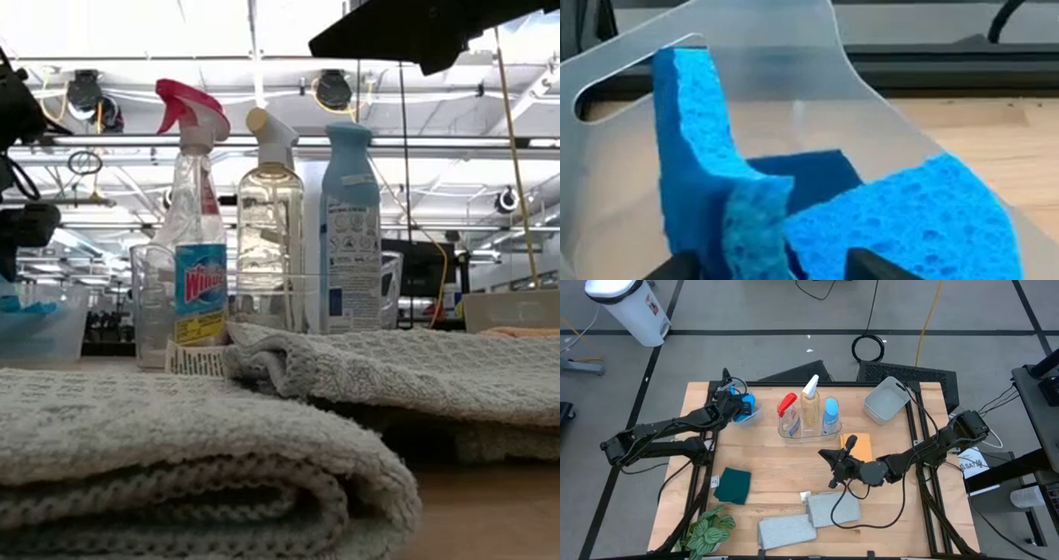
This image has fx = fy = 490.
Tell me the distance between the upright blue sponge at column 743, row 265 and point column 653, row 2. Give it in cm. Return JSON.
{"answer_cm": 157.7}
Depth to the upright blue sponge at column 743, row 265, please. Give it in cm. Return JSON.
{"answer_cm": 9.7}
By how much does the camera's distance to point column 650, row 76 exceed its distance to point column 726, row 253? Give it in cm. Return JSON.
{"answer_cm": 13.8}
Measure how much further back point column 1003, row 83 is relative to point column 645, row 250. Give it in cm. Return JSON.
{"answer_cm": 6.8}
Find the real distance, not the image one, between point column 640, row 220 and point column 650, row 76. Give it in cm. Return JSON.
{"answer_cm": 7.0}
